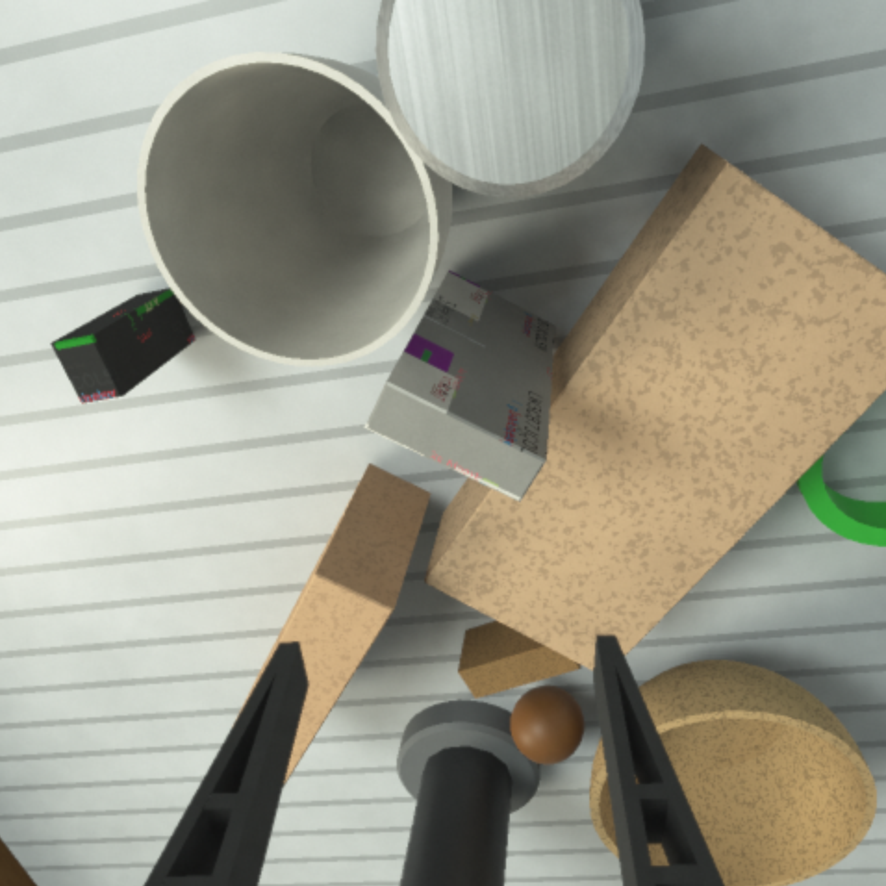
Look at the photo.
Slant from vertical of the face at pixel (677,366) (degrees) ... 90°
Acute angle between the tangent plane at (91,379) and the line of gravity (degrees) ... 90°
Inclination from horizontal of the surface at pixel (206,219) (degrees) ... 85°
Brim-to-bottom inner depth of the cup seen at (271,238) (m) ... 0.105 m
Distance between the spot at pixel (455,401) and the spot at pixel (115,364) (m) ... 0.156 m
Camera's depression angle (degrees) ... 60°
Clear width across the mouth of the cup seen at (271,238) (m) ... 0.084 m
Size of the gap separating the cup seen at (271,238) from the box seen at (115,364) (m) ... 0.069 m
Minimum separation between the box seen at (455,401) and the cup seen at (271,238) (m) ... 0.007 m
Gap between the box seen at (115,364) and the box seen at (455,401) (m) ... 0.117 m
